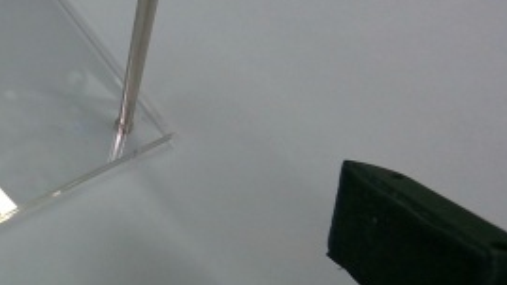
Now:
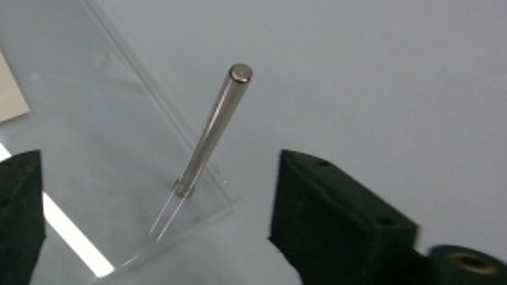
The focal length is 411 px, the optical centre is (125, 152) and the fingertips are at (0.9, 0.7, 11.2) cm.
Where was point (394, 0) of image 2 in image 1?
out of view
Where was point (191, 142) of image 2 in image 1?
[123, 77]
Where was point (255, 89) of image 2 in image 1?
[193, 46]
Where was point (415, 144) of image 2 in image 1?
[337, 92]
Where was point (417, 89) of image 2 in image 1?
[339, 49]
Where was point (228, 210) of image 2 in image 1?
[165, 145]
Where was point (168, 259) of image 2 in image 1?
[109, 187]
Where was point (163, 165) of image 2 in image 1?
[104, 107]
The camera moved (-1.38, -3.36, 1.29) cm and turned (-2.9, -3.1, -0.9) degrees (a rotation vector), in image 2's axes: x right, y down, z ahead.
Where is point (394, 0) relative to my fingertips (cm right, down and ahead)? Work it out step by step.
In image 1: out of view, so can't triangulate
Estimated depth ≈ 23.1 cm
Right of the camera ≈ 15.3 cm
Down from the camera ≈ -8.6 cm
From the fingertips = (right, down, depth) − fingertips = (15.3, -8.6, 23.1) − (0.9, 0.7, 11.2) = (14.4, -9.3, 11.9) cm
Between the fingers? no
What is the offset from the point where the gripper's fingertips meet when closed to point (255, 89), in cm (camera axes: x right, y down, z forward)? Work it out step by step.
In image 1: (193, 46)
Lens distortion: small
Without the rotation = (193, 46) rotated by (2.9, 3.1, 0.9) degrees = (219, 24)
Disparity in y = 24 − 89 = -65 px
Pixels from centre = 24 − 152 = -128 px
Depth = (focal length × move down − pixels from centre × move ahead) / disparity = (411 × (-3.36) − (-128) × 1.29) / (-65) = (-1380.96 − (-165.12)) / (-65) = -1215.84 / (-65) = 18.7 cm
Right of the camera = (x − centre x) × depth / focal length = (255 − 125) × 18.7 / 411 = 5.9 cm
Down from the camera = (y − centre y) × depth / focal length = (89 − 152) × 18.7 / 411 = -2.9 cm
From the fingertips = (right, down, depth) − fingertips = (5.9, -2.9, 18.7) − (0.9, 0.7, 11.2) = (5.0, -3.6, 7.5) cm
Between the fingers? no
